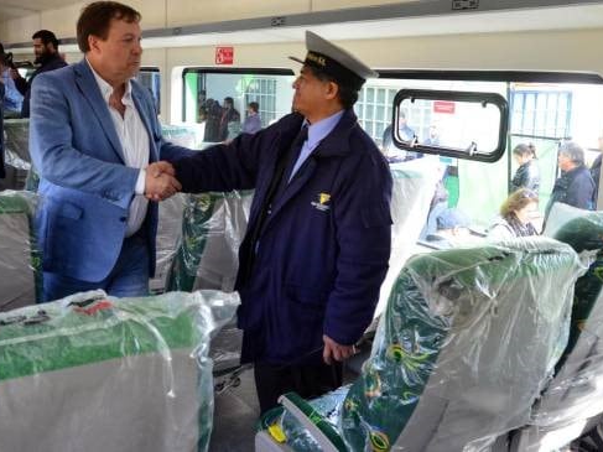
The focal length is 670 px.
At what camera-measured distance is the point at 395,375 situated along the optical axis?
166 centimetres

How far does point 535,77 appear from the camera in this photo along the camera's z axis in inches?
124

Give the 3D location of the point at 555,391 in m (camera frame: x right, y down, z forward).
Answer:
(0.77, 0.51, 2.07)

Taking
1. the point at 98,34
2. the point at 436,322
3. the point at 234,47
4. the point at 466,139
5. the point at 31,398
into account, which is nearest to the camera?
the point at 31,398

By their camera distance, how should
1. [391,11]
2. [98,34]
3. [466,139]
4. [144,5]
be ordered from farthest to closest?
1. [144,5]
2. [466,139]
3. [391,11]
4. [98,34]

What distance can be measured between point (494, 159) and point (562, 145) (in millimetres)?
383

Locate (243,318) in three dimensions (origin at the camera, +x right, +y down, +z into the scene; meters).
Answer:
(-0.20, 0.32, 2.31)

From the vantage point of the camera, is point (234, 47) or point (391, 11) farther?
point (234, 47)

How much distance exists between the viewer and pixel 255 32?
424 cm

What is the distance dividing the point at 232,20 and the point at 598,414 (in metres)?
3.18

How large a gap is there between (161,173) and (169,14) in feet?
12.8

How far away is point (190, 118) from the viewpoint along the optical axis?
252 inches

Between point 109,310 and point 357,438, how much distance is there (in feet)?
3.13

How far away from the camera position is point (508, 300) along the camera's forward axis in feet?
5.20

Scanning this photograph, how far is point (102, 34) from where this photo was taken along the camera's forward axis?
2.27 meters

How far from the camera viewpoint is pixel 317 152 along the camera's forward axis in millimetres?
2113

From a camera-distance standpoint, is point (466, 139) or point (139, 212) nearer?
point (139, 212)

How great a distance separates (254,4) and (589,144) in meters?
2.45

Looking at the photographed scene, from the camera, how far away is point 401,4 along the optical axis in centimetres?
295

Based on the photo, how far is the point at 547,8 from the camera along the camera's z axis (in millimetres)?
2379

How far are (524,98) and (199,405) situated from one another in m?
2.70

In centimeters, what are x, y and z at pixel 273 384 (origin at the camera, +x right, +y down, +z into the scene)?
(-10, 56, 237)
